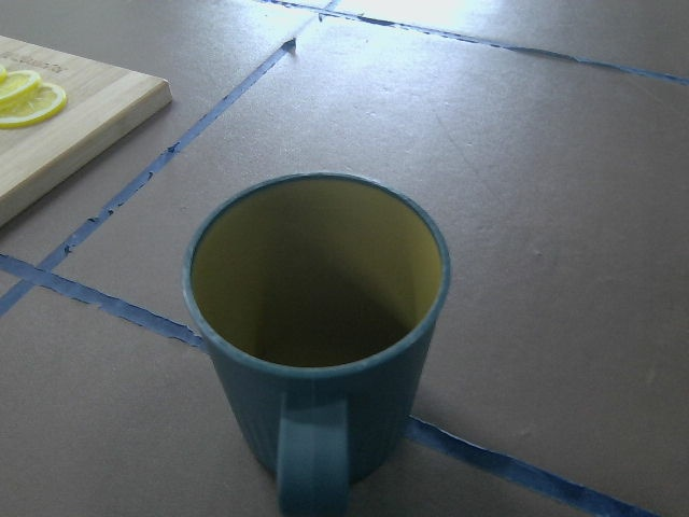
The z-distance from the camera to the point at (x=600, y=427) is 21.8 cm.
From where the picture was taken, the point at (x=26, y=64) is about 40.2 cm away.
The point at (x=437, y=427) appears at a camera distance of 21.6 cm.
Depth-wise, of the point at (x=661, y=54) and the point at (x=268, y=140), the nearer is the point at (x=268, y=140).
The camera depth at the point at (x=457, y=433) is 21.5 cm.
Relative to the camera, the point at (x=623, y=363) sits at a depth of 24.0 cm.
